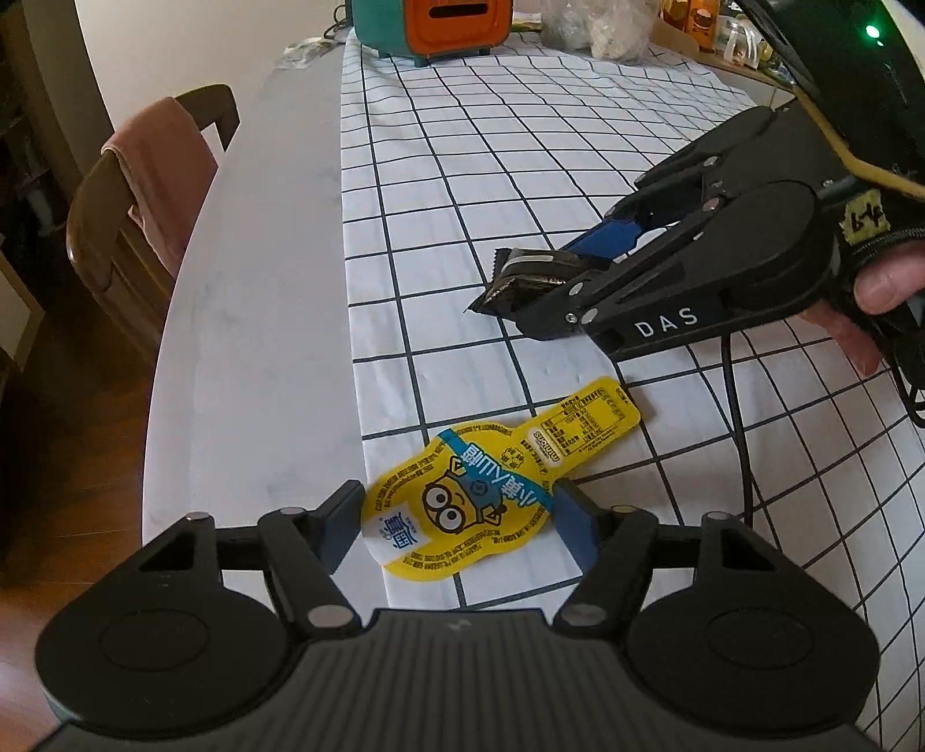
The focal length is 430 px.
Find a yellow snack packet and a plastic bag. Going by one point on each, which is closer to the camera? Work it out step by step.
Yellow snack packet: pixel (473, 497), depth ≈ 14.8 cm
Plastic bag: pixel (614, 29), depth ≈ 48.7 cm
Depths: 14.8 < 48.7
Closer to the camera: yellow snack packet
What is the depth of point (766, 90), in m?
0.661
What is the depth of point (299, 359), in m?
0.209
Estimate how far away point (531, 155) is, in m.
0.324
